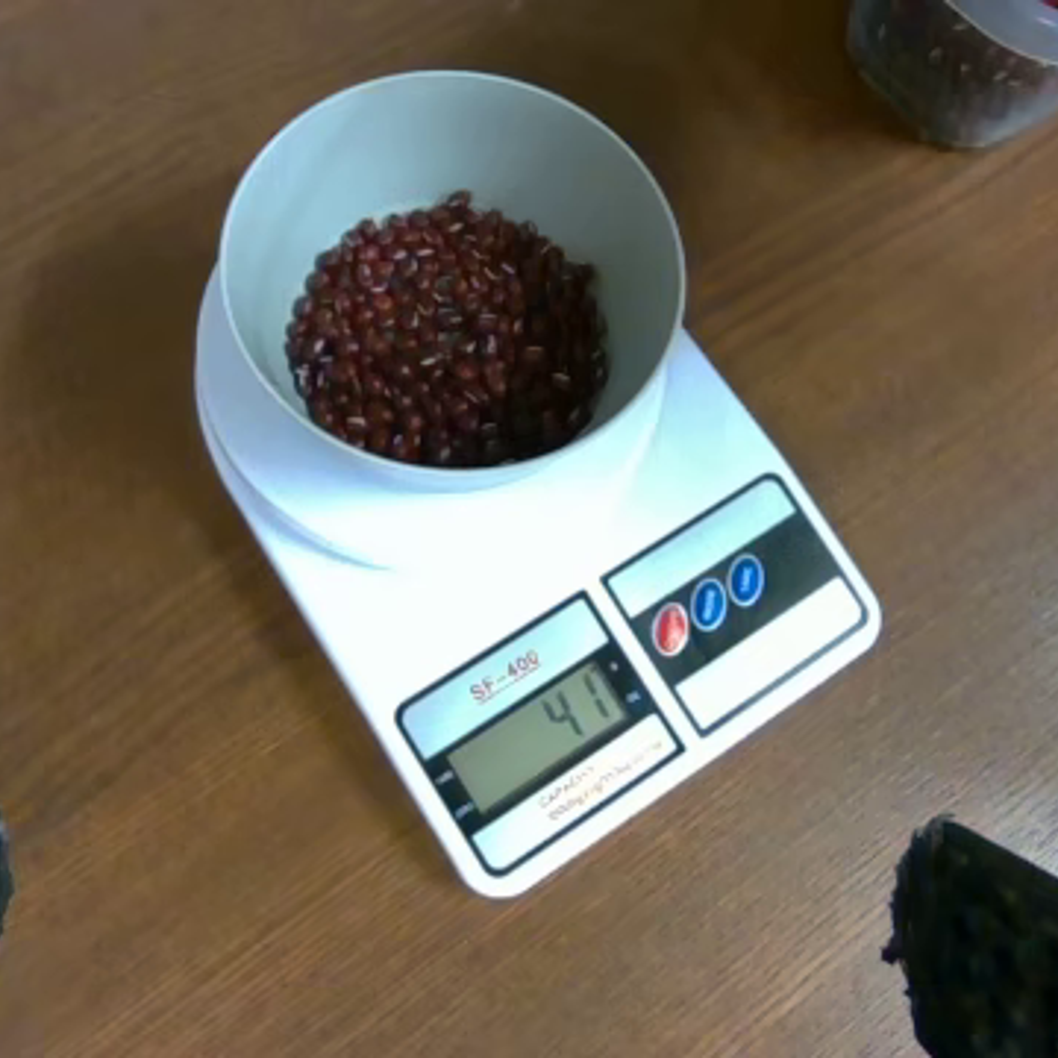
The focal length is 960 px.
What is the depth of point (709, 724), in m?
0.283
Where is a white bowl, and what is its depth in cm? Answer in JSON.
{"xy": [418, 136], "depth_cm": 27.6}
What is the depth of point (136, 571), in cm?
30.2
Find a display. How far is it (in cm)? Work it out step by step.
Position in the image: (562, 721)
Endpoints: (466, 784), (611, 689)
Size in the image = sqrt((611 - 466)^2 + (784 - 689)^2) = 173 px
Actual size: about 5.0 cm
Depth = focal length * actual size / size in the image = 960 * 5.0 / 173 = 27.7 cm
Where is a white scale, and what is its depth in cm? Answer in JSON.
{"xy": [580, 618], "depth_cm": 28.4}
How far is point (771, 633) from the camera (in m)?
0.291
